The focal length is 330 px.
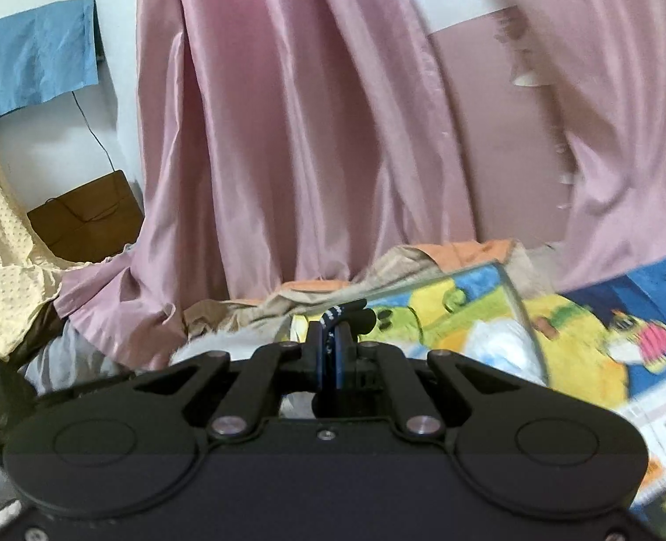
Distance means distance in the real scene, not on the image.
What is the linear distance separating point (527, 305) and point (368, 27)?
1.638 feet

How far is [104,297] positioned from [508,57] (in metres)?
0.860

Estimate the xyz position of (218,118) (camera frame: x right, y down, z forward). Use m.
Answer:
(-0.199, -0.264, 0.506)

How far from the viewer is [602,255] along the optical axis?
1.065 feet

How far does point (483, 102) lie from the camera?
462 mm

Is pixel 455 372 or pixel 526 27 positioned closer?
pixel 455 372

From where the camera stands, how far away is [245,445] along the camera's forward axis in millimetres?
55

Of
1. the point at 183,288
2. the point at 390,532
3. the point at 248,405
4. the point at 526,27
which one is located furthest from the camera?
the point at 183,288

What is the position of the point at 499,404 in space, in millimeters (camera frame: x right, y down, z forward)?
(36, 29, 61)

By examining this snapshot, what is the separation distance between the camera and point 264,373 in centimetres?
7.8

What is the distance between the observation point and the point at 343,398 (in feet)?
0.301

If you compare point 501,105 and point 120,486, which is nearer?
point 120,486

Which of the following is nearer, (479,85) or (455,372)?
(455,372)

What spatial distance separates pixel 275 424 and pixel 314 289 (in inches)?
20.66

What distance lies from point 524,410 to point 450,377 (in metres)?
0.021

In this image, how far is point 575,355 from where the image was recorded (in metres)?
0.302

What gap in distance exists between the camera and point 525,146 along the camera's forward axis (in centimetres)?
46.0

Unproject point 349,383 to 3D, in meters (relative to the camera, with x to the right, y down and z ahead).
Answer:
(0.005, 0.033, 0.091)

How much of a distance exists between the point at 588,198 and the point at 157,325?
28.47 inches

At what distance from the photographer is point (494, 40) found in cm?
40.5

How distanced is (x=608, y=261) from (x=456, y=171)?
11.18 inches

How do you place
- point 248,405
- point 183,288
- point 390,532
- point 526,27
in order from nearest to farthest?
point 390,532
point 248,405
point 526,27
point 183,288

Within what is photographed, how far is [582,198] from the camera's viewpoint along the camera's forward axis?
339mm
